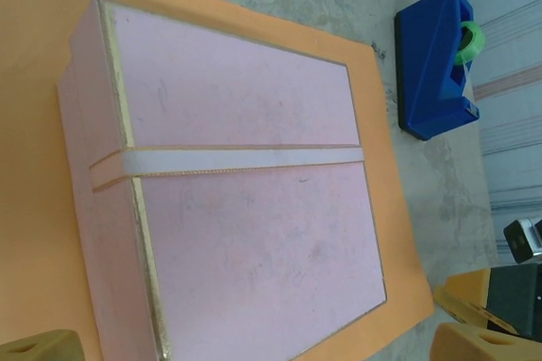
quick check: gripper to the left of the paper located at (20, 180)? No.
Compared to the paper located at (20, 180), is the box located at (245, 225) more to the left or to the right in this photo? right
